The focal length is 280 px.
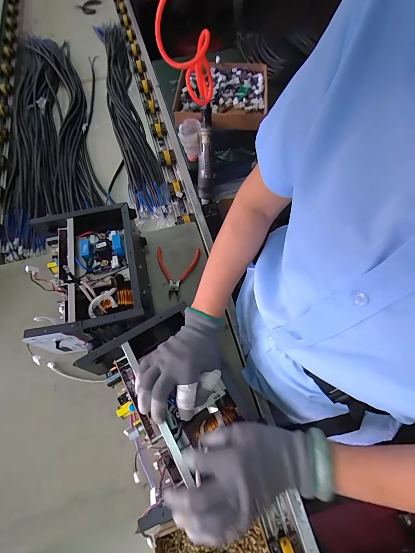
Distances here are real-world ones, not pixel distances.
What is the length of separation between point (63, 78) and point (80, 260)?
3.623ft

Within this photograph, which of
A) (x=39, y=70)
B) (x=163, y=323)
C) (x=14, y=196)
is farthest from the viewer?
(x=39, y=70)

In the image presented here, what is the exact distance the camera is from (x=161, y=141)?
39.04 inches

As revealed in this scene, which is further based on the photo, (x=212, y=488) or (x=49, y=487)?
(x=49, y=487)

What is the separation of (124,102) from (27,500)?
1.26m

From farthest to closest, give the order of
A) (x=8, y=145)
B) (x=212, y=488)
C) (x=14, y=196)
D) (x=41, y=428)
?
(x=8, y=145) > (x=14, y=196) > (x=41, y=428) > (x=212, y=488)

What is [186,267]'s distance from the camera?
2.354 feet

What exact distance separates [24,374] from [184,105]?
81.2 cm

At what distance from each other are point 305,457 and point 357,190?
29.1cm

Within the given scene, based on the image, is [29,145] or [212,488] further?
[29,145]

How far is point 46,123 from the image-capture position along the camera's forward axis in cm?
104.2

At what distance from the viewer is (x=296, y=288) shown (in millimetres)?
285

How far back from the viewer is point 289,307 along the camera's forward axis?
28.9 centimetres

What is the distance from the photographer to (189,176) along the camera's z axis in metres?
0.83

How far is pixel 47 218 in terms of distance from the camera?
0.59m

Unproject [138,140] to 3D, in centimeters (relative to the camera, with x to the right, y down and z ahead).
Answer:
(-25.2, -49.8, 102.1)

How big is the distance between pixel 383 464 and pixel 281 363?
155mm

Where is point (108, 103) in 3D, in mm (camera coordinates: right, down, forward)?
(-387, -676, 1090)

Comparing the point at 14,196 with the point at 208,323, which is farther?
the point at 14,196

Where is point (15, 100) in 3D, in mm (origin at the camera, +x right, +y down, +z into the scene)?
(-757, -694, 1098)

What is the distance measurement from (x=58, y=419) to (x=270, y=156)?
61.1 centimetres

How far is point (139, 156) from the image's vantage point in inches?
38.01

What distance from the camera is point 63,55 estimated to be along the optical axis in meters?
1.31
